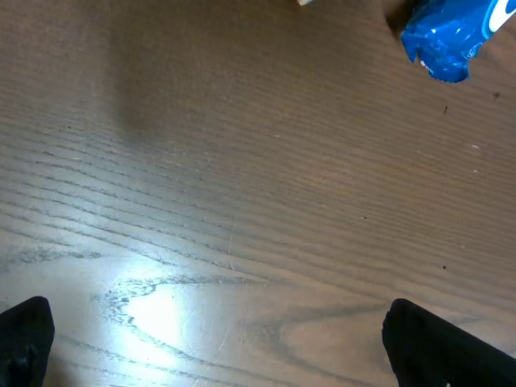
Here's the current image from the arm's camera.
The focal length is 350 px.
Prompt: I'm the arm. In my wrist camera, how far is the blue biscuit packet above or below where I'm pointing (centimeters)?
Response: up by 7.2 cm

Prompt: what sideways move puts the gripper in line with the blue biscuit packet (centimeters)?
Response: right by 12.6 cm

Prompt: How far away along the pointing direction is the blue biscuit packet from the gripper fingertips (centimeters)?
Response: 13.3 cm

